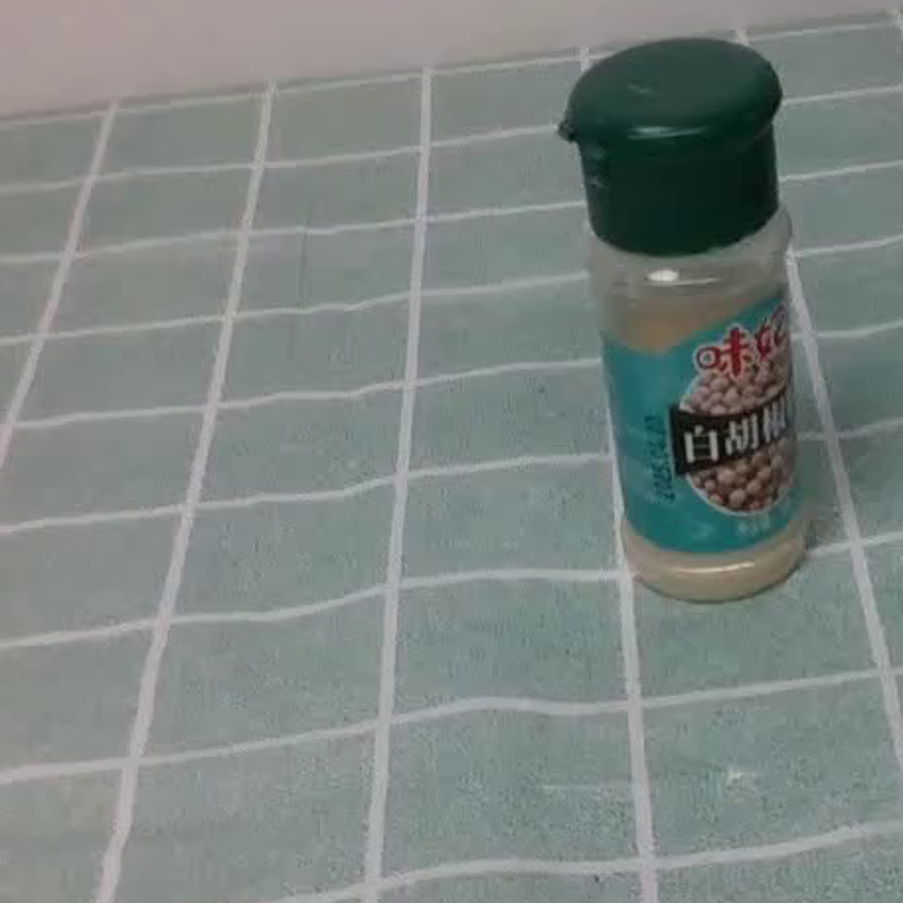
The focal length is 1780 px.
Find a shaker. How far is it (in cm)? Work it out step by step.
Location: (696, 327)
Edges: (664, 40), (704, 602)
Span in pixels = √((704 - 664)² + (602 - 40)²) = 563 px
Real span ≈ 10.6 cm
Depth = focal length × real span / span in pixels = 1780 × 10.6 / 563 = 33.5 cm
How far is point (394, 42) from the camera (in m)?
0.55
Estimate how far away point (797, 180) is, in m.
0.48
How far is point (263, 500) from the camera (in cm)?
38.9
